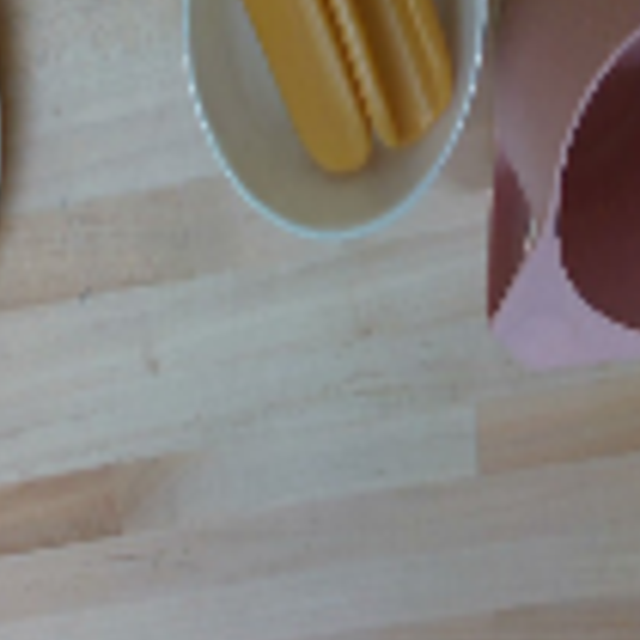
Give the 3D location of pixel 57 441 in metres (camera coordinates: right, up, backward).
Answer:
(-0.123, -0.043, -0.352)

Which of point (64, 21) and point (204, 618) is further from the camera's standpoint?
point (204, 618)

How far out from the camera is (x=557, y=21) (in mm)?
257

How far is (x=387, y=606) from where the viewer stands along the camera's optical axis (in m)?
0.393

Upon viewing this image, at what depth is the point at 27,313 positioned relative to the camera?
1.077 ft

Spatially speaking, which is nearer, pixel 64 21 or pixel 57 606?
pixel 64 21

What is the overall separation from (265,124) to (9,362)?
0.146 m

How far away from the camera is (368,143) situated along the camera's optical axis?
28.2 centimetres

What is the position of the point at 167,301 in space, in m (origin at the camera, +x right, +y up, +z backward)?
(-0.066, 0.006, -0.323)

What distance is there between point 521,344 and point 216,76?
13.0 centimetres

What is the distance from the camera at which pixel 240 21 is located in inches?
11.29

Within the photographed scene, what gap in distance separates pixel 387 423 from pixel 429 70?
5.14 inches

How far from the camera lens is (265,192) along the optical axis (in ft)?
0.904

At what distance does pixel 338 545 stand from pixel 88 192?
0.177 meters

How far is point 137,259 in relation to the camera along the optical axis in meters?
0.315

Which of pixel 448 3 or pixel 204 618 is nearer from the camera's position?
pixel 448 3

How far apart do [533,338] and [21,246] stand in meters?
0.209

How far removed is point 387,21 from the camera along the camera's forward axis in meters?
0.271

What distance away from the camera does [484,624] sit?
0.399 m

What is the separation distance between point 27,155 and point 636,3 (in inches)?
8.84

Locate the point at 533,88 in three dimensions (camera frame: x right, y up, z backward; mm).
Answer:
(72, 59, -259)
